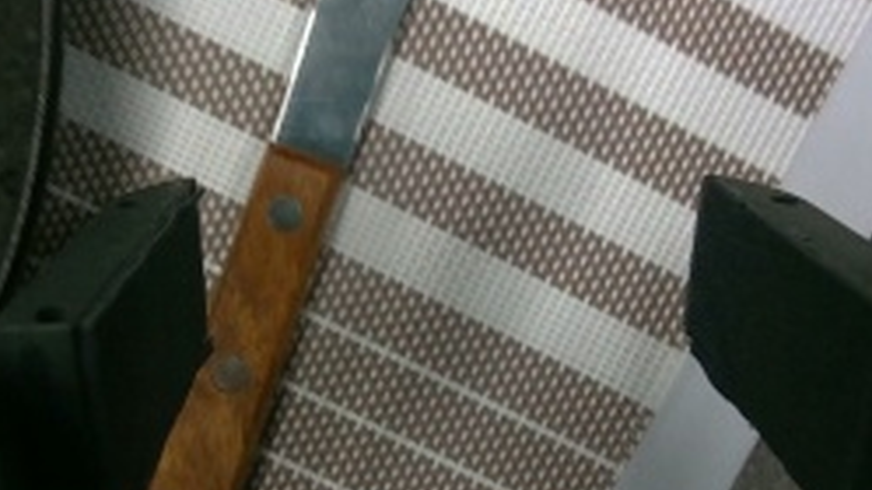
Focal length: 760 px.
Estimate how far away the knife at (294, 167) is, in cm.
13.3
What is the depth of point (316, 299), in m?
0.140
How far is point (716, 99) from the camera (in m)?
0.137
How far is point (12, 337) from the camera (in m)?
0.064
